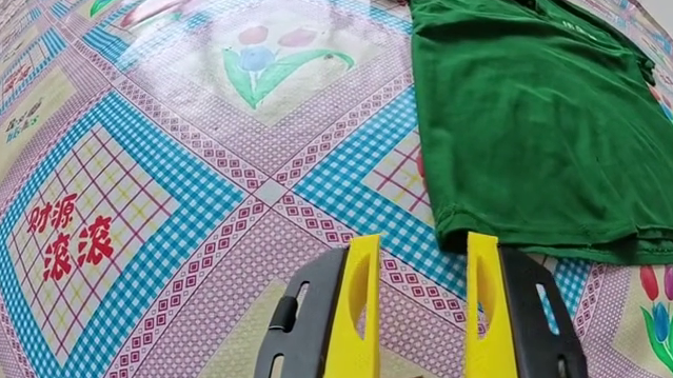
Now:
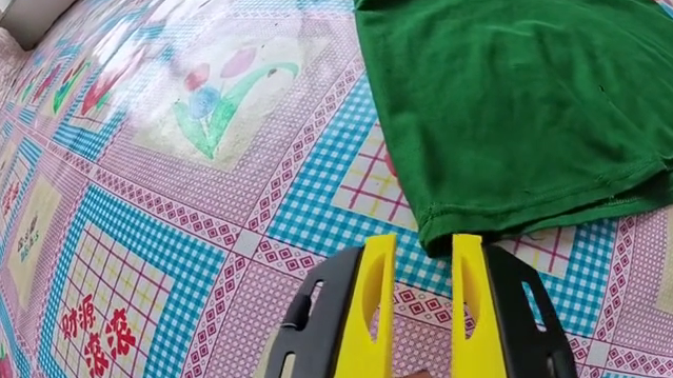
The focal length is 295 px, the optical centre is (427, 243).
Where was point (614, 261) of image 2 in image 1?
[584, 297]
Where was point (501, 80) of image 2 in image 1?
[520, 129]
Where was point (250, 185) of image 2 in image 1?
[286, 143]
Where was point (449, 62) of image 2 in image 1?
[481, 102]
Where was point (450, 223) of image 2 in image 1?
[468, 222]
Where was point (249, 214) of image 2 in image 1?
[279, 167]
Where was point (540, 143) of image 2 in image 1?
[541, 187]
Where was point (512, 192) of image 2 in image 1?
[513, 218]
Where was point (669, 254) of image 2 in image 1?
[628, 304]
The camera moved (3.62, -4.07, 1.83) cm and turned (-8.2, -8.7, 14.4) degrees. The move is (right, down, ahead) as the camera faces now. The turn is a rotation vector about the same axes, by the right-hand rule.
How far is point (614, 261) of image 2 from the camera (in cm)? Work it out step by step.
Same point in image 1: (584, 297)
Lens distortion: too large to triangulate
Estimated depth ≈ 20.8 cm
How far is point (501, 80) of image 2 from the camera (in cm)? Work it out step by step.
Same point in image 1: (520, 129)
Lens distortion: too large to triangulate
Estimated depth ≈ 24.1 cm
